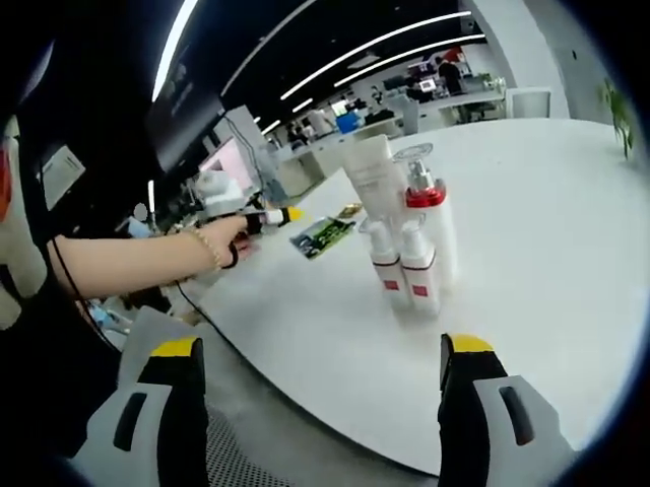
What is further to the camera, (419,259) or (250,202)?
(250,202)

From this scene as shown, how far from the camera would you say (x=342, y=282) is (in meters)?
0.341

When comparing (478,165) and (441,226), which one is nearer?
(441,226)

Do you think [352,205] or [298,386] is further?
[352,205]

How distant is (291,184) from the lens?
148.31 inches

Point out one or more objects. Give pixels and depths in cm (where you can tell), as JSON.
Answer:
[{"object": "tall tube", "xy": [371, 178], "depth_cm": 20.5}, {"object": "green sachet", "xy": [323, 236], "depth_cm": 49.7}, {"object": "red collar", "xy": [426, 195], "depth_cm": 17.1}, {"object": "white table", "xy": [528, 264]}]

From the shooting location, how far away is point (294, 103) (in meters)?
4.667

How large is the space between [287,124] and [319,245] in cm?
540.2

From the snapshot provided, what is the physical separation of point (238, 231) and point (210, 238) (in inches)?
2.15

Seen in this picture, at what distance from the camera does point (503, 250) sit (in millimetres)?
215

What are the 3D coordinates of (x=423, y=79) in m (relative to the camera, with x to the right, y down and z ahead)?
(2.271, -3.713, 3.349)

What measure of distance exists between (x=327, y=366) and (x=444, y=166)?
1.830ft

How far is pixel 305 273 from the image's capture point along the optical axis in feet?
1.369

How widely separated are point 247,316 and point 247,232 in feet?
0.555

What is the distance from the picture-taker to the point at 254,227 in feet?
1.101

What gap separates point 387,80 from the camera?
12.990 ft

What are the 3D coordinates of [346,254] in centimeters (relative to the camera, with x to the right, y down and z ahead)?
(4.7, 1.7, 40.2)

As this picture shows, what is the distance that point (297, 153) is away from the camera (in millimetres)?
3436
